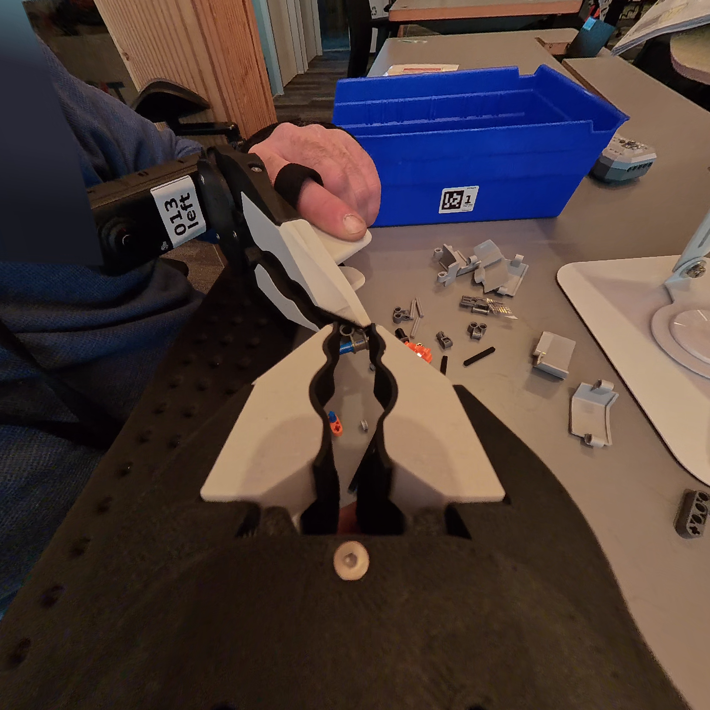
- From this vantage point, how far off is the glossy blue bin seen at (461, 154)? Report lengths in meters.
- 0.300 meters
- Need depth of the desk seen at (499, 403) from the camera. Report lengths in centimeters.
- 22.8 centimeters
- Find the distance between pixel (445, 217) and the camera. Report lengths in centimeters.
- 36.6 centimeters
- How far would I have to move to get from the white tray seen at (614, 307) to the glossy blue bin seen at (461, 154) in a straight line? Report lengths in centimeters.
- 20.8 centimeters
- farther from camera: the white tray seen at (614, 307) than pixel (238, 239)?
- yes
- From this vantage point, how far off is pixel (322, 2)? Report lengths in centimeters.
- 428.9 centimeters
